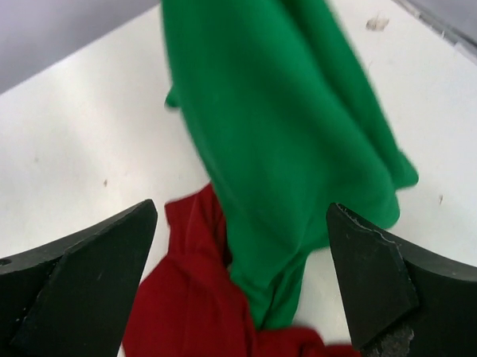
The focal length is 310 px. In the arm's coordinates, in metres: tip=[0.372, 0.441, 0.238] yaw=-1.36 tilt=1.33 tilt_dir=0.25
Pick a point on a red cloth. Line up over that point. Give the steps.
Red cloth: pixel (190, 314)
Where the gripper would land: (267, 262)
Gap right in the image ≈ -0.080 m
Gap up in the image ≈ -0.044 m
Image right, in the arm's axes = (cos(yaw), sin(yaw)) = (cos(-1.36), sin(-1.36)) = (0.209, -0.978)
Image up, in the arm's axes = (-sin(yaw), cos(yaw)) = (0.978, 0.209)
Move = gap right · image right + gap up · image up = -0.080 · (0.209, -0.978) + (-0.044) · (0.978, 0.209) = (-0.060, 0.069) m
New position = tip + move = (0.372, 0.441) + (-0.060, 0.069) = (0.312, 0.510) m
Length of the move = √((-0.060)² + 0.069²) = 0.091 m
Lined up before the move (within 0.02 m)? 0.091 ≥ 0.02, so no
